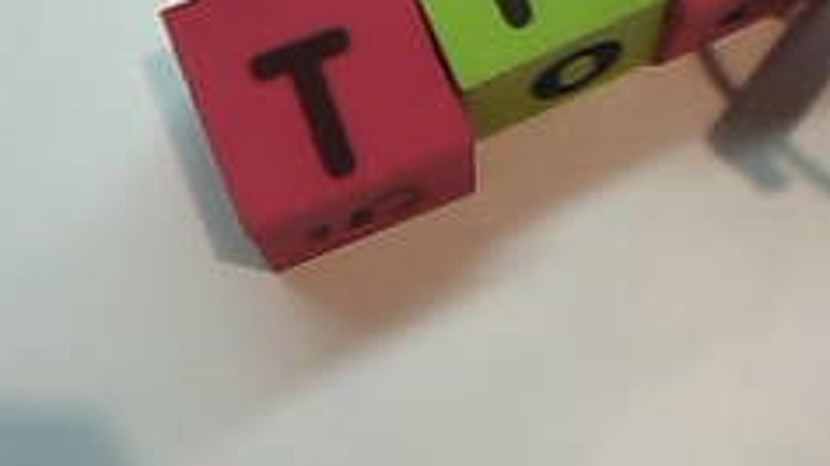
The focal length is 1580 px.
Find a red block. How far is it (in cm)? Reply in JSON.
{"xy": [330, 106], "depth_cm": 32.5}
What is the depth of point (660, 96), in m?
0.382
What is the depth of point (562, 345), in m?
0.365
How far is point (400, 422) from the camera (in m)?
0.358
